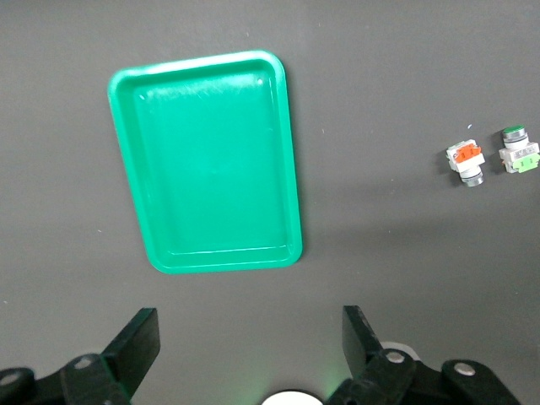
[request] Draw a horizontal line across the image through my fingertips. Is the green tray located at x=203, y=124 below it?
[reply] No
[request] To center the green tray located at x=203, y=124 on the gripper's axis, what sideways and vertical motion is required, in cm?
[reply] Left 9.8 centimetres, up 15.9 centimetres
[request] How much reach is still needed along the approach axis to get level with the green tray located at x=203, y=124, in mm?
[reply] 361 millimetres
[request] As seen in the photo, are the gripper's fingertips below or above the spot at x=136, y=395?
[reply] Above
